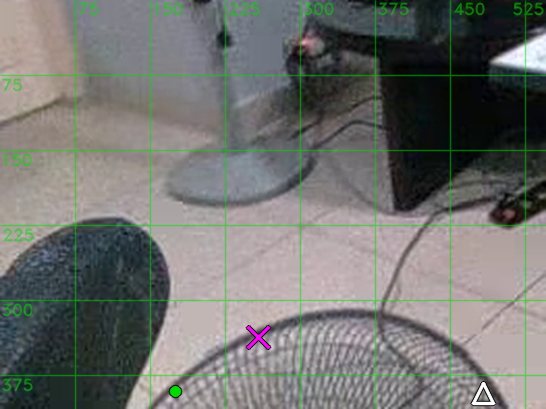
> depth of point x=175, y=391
666 millimeters
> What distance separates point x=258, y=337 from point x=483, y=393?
191 millimeters
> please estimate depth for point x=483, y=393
686 millimeters
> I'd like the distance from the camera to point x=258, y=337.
670 millimeters
